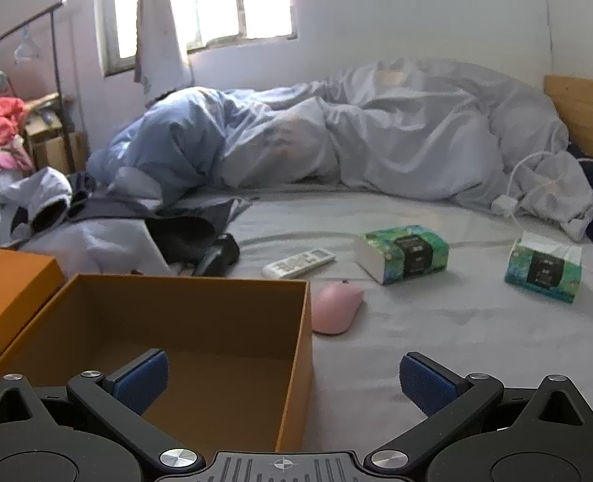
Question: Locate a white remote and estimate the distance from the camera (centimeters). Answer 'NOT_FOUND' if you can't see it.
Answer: (299, 263), 55.0 centimetres

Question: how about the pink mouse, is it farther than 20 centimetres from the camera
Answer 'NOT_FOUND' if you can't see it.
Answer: Yes

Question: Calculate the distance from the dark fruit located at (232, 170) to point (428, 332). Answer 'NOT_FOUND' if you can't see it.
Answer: NOT_FOUND

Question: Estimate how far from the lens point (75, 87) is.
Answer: 133.0 centimetres

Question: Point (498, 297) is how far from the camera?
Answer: 44.7 centimetres

